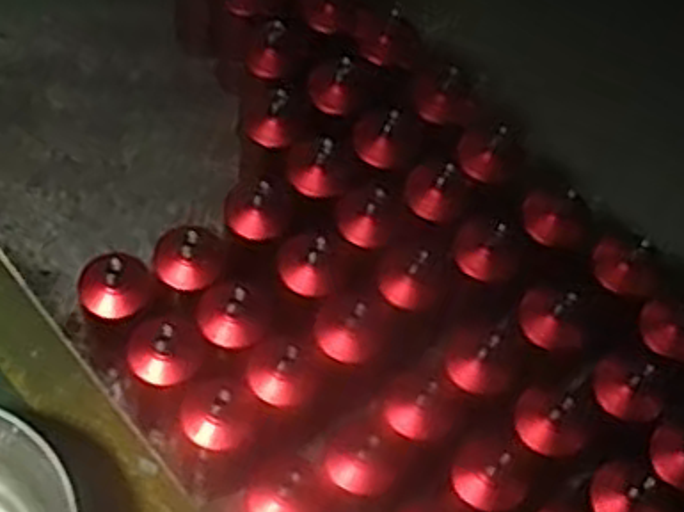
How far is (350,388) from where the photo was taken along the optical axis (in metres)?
1.22

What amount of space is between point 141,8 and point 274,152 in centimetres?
39.8

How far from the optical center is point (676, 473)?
1.14m

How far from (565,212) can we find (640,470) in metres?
0.31

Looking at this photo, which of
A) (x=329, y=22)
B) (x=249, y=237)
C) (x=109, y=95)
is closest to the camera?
(x=249, y=237)

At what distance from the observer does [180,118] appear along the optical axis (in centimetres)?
147.5

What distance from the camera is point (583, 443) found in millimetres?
1142

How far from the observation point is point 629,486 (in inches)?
44.07

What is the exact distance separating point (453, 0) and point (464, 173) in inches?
21.35

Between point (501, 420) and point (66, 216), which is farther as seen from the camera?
point (66, 216)

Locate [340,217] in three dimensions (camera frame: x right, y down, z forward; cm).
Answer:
(-0.3, -4.4, 125.2)

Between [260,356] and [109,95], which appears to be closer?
[260,356]

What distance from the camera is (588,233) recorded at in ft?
4.17

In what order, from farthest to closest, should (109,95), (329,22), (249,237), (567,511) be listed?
(109,95) → (329,22) → (249,237) → (567,511)

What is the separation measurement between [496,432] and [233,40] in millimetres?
673

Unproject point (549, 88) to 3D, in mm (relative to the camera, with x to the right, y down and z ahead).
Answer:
(315, -254, 1682)

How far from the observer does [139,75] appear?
4.915ft

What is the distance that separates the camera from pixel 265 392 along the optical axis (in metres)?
1.15

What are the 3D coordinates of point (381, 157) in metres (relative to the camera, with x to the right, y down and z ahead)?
(0.044, -0.114, 1.262)

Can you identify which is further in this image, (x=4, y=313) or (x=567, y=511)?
(x=4, y=313)

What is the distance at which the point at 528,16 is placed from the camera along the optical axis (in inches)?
65.71

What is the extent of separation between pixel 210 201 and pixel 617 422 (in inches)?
23.30

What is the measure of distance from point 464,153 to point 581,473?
1.348 feet
